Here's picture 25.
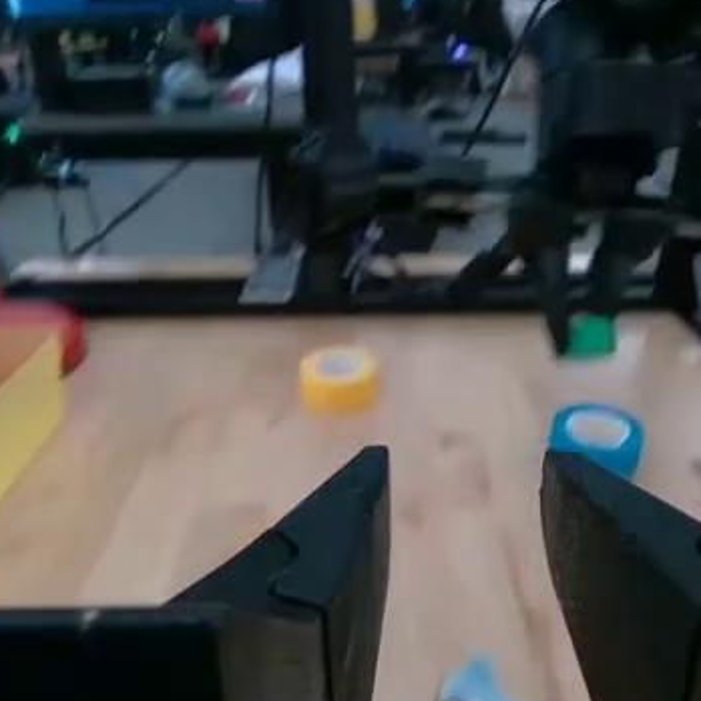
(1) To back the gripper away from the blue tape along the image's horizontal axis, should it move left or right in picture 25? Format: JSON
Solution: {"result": "left"}
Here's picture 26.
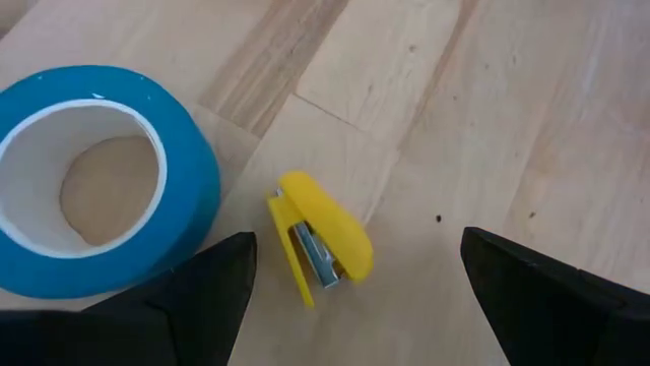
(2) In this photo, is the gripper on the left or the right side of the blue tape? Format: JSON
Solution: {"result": "right"}
